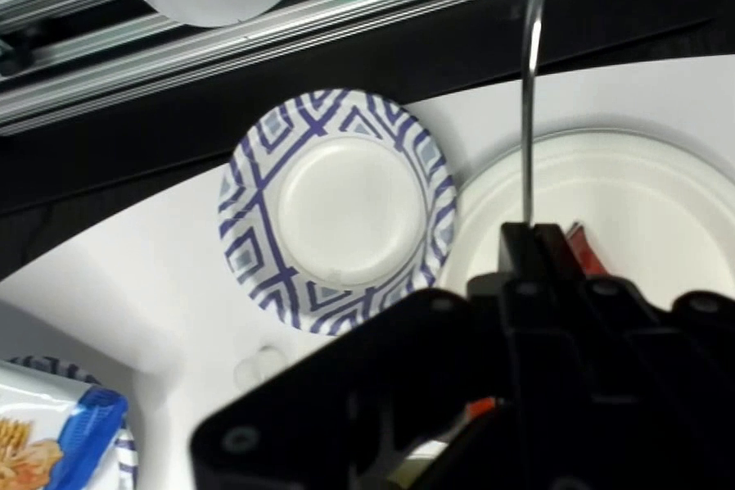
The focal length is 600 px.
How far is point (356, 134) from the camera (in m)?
0.399
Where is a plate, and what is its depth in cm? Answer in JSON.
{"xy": [337, 192], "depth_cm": 40.3}
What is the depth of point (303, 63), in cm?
41.6
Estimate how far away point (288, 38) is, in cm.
39.5
